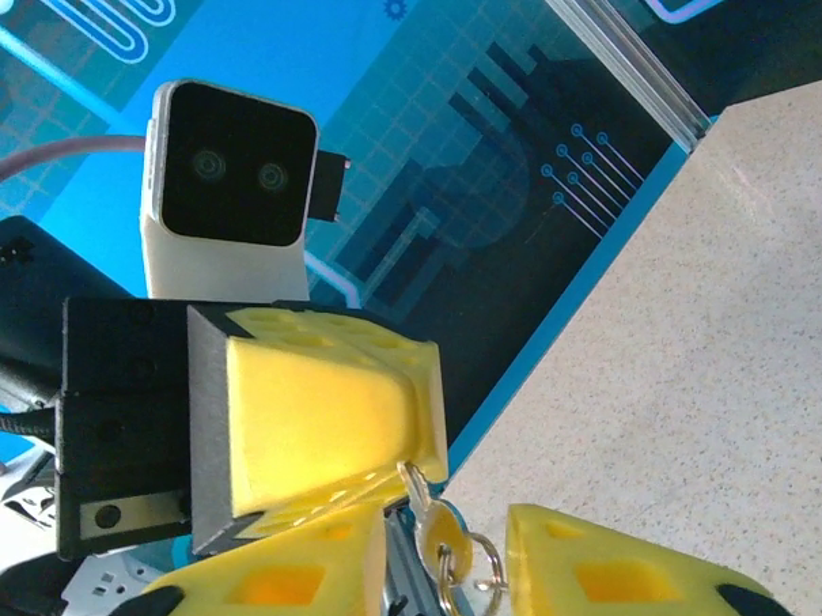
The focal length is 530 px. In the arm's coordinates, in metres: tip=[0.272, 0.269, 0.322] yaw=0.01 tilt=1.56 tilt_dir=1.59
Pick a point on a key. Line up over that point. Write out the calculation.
Key: at (438, 531)
Where the gripper would land: (444, 529)
Gap right in the picture ≈ 0.003 m
Gap up in the picture ≈ -0.005 m
Picture right, in the arm's axes = (cos(yaw), sin(yaw)) = (cos(0.01), sin(0.01)) = (1.000, 0.010)
Picture up, in the arm's axes = (-sin(yaw), cos(yaw)) = (-0.010, 1.000)
Move = gap right × picture right + gap up × picture up = 0.003 × (1.000, 0.010) + (-0.005) × (-0.010, 1.000) = (0.003, -0.005) m
New position = tip + move = (0.272, 0.269) + (0.003, -0.005) = (0.275, 0.264) m
Distance to move = √(0.003² + (-0.005)²) = 0.006 m
Lined up already (within 0.02 m)? 0.006 < 0.02, so yes
